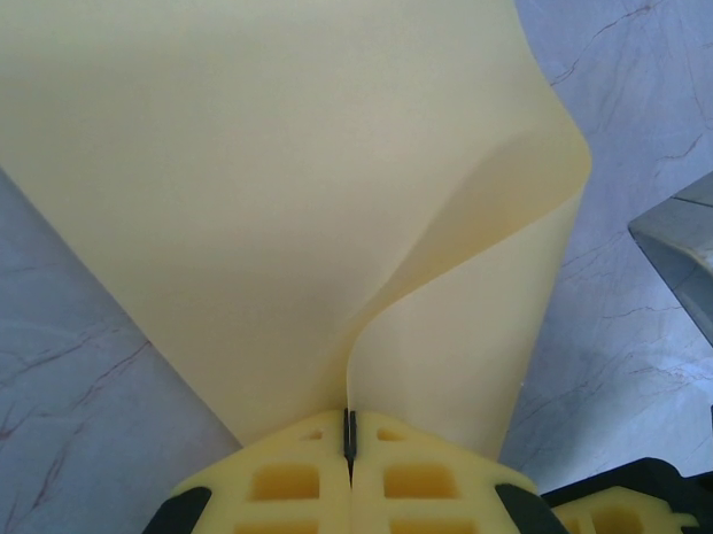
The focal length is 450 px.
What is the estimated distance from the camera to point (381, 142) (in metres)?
0.086

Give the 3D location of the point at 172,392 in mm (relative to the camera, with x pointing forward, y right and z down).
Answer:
(74, -30, 21)

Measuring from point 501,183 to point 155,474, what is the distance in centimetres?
9.2

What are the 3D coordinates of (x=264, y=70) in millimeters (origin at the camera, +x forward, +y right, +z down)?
(71, -15, -31)

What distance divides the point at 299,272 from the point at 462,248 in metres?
0.041

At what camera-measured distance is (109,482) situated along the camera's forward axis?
0.232 feet

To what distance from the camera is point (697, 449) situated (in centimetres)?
21.3

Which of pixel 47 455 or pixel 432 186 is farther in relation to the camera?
pixel 432 186

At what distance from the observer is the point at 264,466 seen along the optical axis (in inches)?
2.70

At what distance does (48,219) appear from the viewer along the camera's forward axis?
0.196 ft

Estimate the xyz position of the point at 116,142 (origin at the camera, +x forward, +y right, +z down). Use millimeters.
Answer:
(62, -34, -17)

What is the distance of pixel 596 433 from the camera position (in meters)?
0.156

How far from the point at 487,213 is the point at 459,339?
0.100ft

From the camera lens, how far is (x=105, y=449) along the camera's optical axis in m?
0.069

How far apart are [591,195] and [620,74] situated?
0.034 m

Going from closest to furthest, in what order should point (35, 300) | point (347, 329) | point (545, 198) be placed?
1. point (35, 300)
2. point (347, 329)
3. point (545, 198)

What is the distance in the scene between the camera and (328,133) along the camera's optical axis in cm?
8.0

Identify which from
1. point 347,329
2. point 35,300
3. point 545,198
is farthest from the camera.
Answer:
point 545,198

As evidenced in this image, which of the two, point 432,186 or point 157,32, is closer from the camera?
point 157,32

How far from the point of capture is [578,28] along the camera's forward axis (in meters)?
0.111

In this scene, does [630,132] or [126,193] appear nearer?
[126,193]

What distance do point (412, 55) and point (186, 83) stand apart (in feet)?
0.142

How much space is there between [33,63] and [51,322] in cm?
3.4
